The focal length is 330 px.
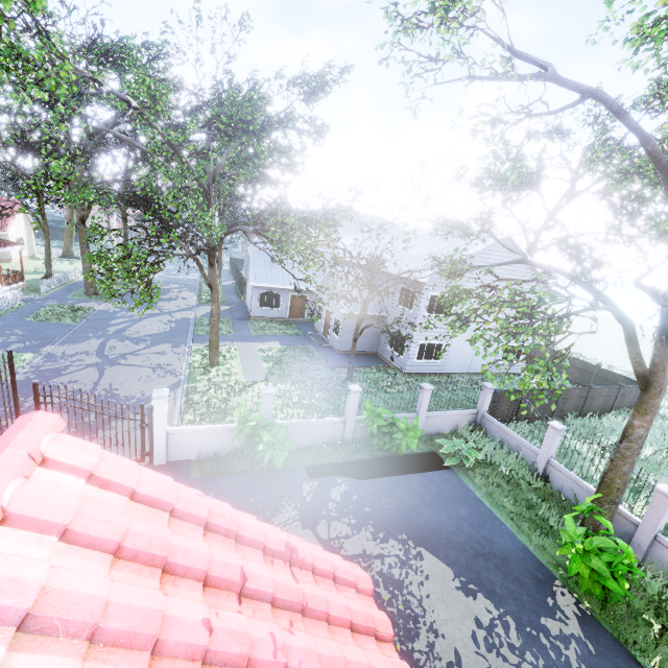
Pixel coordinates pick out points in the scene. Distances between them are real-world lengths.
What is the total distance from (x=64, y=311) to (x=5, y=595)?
92.1 feet

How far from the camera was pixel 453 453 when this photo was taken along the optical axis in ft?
44.5

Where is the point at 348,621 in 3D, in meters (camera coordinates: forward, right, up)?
(3.63, 0.15, -3.13)

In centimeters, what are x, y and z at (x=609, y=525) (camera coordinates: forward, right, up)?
(833, 686, -478)

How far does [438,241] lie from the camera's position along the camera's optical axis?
75.5 ft

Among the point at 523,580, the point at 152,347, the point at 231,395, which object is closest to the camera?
the point at 523,580

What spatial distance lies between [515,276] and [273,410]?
56.3 ft

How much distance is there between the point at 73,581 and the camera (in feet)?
6.70

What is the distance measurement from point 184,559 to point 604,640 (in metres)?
10.2

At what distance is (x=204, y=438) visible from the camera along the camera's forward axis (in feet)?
36.9

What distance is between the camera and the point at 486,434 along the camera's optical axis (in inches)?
591

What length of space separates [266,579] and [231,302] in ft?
108

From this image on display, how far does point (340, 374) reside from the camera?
19.5m

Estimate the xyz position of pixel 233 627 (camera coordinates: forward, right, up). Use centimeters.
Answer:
(254, -77, -224)

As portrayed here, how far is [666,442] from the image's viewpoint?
648 inches

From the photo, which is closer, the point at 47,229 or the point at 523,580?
the point at 523,580

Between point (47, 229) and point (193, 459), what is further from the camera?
point (47, 229)

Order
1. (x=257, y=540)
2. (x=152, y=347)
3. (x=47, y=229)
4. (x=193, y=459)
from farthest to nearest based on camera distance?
1. (x=47, y=229)
2. (x=152, y=347)
3. (x=193, y=459)
4. (x=257, y=540)

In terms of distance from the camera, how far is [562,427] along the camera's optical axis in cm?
1194

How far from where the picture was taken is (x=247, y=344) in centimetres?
2261

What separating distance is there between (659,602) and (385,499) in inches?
289

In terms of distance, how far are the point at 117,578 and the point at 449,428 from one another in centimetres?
1467

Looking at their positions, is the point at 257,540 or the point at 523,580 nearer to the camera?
the point at 257,540
